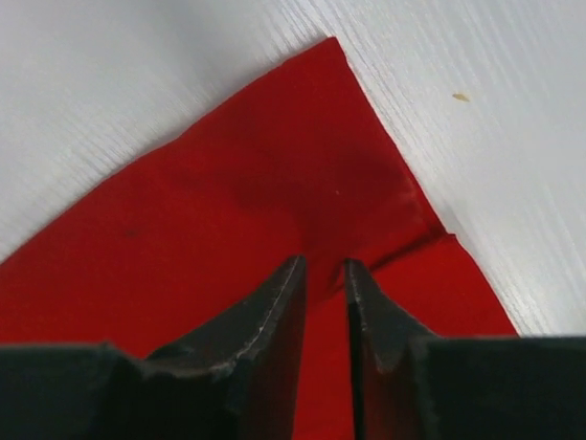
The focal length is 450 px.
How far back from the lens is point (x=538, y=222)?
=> Around 21.6 cm.
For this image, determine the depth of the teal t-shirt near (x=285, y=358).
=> I'd need a view that shows the teal t-shirt, and this one doesn't.
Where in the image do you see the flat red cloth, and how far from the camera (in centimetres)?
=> (x=250, y=205), 19.7 cm
